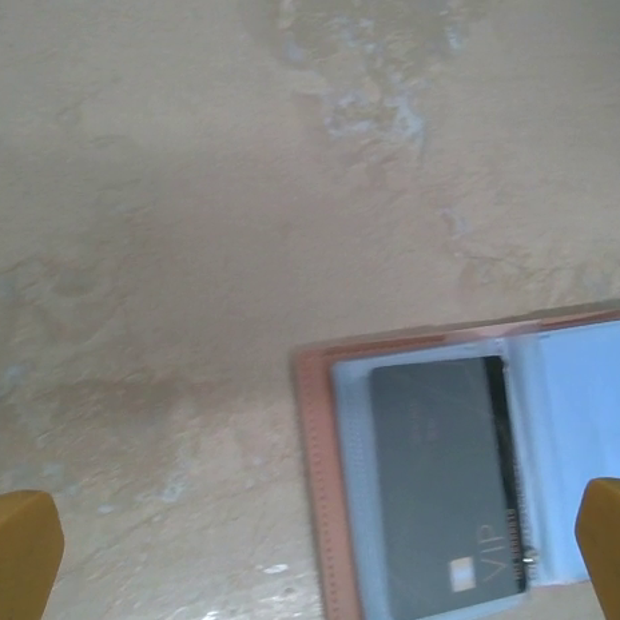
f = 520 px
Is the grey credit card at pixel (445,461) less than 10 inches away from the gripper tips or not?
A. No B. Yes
B
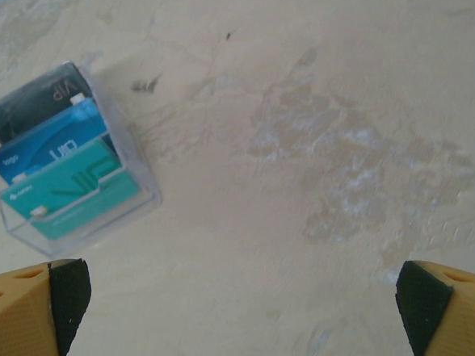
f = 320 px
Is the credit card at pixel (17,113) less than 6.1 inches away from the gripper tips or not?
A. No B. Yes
A
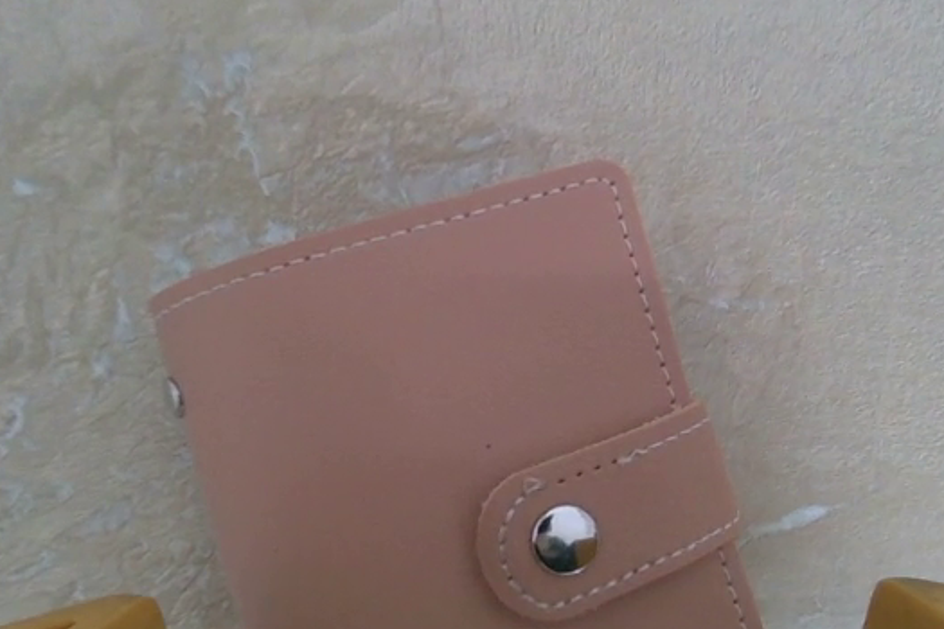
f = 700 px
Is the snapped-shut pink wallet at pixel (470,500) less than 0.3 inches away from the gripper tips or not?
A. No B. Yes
A
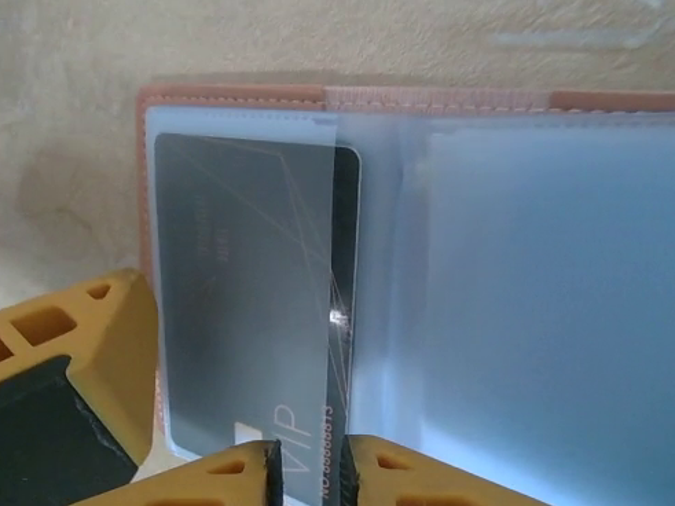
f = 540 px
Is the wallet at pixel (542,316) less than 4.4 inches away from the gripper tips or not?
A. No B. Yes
B
